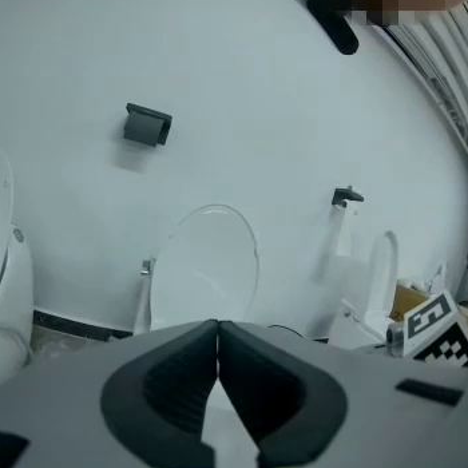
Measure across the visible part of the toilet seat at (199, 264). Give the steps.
Actual span: about 33.8 cm
Edge pixels: (154, 268), (257, 261)
Apparent span = sqrt((257 - 154)^2 + (268 - 261)^2) = 103 px
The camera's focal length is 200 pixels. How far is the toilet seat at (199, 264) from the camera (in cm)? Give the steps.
Depth = focal length * actual span / apparent span = 200 * 33.8 / 103 = 65.6 cm
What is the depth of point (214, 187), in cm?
89.0
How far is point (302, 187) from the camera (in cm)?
100.2
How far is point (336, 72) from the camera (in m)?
0.929
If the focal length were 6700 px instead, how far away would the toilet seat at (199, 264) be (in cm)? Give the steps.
Depth = focal length * actual span / apparent span = 6700 * 33.8 / 103 = 2198.6 cm
